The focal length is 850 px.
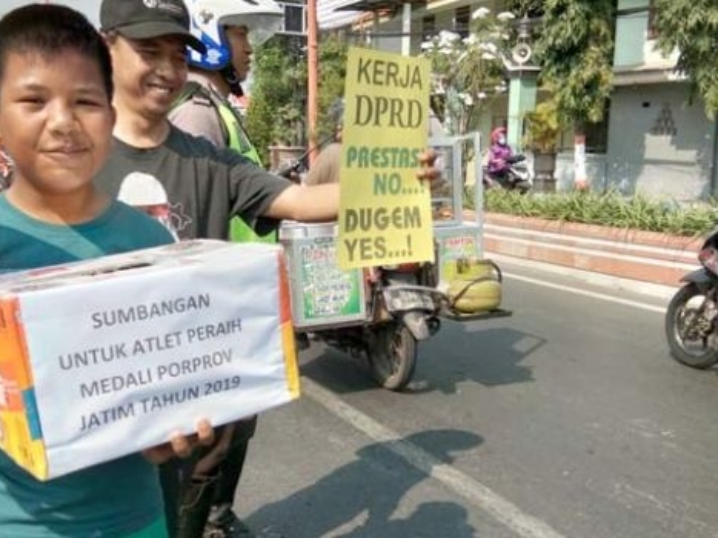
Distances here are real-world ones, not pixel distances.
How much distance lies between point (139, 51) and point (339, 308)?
2962mm

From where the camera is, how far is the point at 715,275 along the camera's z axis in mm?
5256

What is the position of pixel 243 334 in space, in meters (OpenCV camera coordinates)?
(-0.21, 0.12, 1.51)

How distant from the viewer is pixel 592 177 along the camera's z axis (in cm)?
1934

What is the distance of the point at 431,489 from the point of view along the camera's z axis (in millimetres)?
3591

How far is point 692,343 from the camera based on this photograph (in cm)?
553

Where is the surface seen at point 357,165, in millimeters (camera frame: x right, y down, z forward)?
(-4, -243, 1993)

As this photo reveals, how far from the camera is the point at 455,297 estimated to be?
5.17m

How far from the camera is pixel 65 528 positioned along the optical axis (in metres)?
1.49

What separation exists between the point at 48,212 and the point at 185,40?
735 mm

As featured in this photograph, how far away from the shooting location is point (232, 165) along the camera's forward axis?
7.43 feet

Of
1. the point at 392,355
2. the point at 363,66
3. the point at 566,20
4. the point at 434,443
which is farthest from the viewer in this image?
the point at 566,20

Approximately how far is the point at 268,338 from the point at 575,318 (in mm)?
5637

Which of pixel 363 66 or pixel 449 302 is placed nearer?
pixel 363 66

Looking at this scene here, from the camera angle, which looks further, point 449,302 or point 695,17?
point 695,17

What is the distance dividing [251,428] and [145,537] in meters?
1.00

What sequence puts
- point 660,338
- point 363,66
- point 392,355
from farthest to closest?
point 660,338, point 392,355, point 363,66

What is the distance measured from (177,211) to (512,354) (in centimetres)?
402

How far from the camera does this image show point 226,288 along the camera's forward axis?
1475 millimetres

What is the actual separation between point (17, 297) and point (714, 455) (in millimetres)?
3595

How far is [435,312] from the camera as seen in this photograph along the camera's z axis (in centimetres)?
496

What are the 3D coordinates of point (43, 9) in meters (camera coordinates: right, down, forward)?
(-0.56, -0.46, 1.52)

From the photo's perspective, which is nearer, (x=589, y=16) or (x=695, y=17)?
(x=695, y=17)
